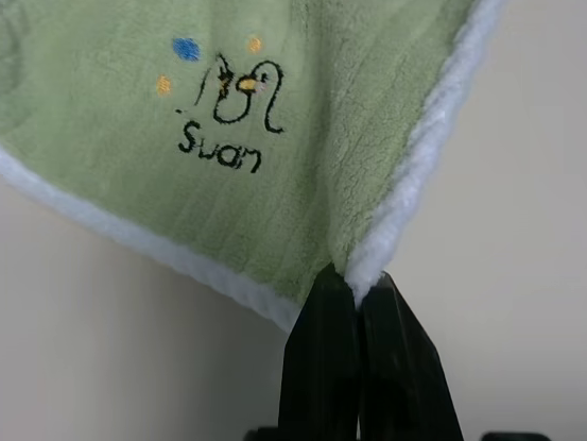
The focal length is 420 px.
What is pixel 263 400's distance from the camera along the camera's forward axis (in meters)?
0.191

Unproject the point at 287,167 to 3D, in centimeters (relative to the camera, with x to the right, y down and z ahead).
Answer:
(-0.2, -2.0, 16.4)

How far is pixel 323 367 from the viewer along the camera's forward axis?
7.7 cm

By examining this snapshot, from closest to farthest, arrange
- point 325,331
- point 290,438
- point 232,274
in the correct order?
point 290,438 → point 325,331 → point 232,274

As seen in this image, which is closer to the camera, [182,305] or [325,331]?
[325,331]

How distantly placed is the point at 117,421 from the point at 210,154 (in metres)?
0.132

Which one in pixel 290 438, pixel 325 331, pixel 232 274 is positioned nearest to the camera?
pixel 290 438

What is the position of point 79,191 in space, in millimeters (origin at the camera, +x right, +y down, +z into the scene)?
(-89, -12, 177)

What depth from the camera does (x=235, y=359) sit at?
19.3 centimetres

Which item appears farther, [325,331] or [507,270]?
[507,270]

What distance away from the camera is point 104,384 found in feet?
0.646

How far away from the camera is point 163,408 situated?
0.194m

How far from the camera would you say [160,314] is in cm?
19.7

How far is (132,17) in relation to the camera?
185 millimetres

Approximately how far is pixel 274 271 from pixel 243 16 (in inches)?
4.31

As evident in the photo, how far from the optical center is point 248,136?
6.74 inches

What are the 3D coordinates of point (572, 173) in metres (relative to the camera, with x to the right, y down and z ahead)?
(0.130, -0.022, 0.189)

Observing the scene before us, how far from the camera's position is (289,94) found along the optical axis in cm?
17.1

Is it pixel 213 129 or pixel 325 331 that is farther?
pixel 213 129

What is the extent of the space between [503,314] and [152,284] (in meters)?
0.163

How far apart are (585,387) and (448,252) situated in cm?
8.5

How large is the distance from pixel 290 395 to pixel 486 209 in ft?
0.494

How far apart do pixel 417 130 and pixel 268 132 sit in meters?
0.062
